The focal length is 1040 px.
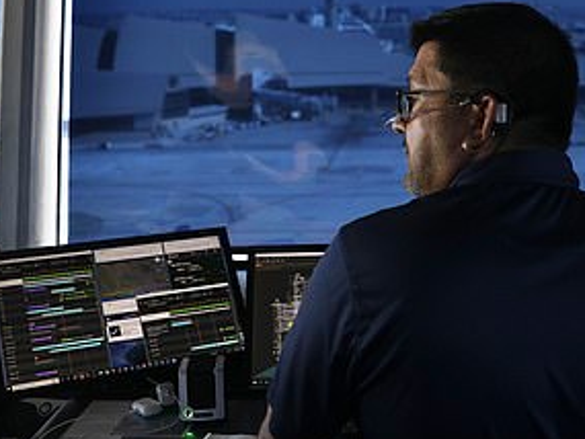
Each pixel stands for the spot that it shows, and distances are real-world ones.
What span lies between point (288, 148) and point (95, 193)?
0.66 meters

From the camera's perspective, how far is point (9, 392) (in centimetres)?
260

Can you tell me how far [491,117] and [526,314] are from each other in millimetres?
305

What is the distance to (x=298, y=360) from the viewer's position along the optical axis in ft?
4.63

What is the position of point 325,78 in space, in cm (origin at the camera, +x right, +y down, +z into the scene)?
(11, -48, 355)

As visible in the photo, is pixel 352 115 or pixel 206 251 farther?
pixel 352 115

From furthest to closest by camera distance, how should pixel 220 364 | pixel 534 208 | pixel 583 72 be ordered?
pixel 583 72, pixel 220 364, pixel 534 208

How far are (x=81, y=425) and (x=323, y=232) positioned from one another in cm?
122

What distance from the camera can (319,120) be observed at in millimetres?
3582

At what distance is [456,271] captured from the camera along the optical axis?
4.18 feet

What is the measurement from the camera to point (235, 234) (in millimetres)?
3614

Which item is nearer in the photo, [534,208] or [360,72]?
[534,208]

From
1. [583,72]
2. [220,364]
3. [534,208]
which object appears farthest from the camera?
[583,72]

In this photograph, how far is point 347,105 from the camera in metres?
3.57

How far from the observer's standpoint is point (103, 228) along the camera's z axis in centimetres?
362

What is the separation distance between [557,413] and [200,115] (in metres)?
2.47

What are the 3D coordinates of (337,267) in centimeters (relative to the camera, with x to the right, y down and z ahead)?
(6, 6, 135)

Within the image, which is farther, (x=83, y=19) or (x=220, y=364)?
(x=83, y=19)

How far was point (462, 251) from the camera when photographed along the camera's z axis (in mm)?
1283

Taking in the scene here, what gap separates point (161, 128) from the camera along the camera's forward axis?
3.61m

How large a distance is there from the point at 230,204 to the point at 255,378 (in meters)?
1.07

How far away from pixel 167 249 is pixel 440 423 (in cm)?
150

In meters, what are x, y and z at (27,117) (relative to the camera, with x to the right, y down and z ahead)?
(-0.84, -0.33, 3.47)
